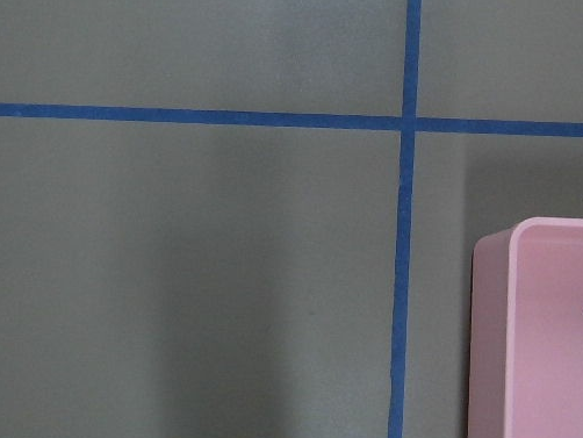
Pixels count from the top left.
What's the distance to the spot at pixel (326, 356) from the camera position in m? Answer in JSON. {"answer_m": 0.386}
What's the depth of the spot at pixel (339, 342) in this frame in m? Answer in JSON. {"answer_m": 0.386}
Give me the depth of the spot at pixel (280, 0). [m] Answer in JSON. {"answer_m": 0.394}
What distance is the spot at pixel (554, 91) from the camera at in m? Answer in JSON. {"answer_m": 0.380}
Where along the depth axis is the spot at pixel (380, 266), counting from the camera in m? Answer in JSON. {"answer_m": 0.385}
If I'm looking through this camera, how far away is the spot at pixel (22, 279) in m? Answer in JSON. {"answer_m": 0.402}
